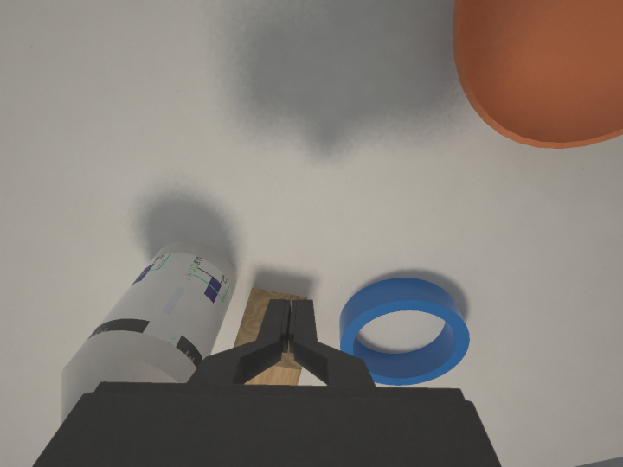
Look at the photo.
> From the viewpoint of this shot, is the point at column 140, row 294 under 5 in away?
no
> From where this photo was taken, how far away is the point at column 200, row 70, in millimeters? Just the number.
168
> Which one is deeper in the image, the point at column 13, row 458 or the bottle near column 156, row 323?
point at column 13, row 458
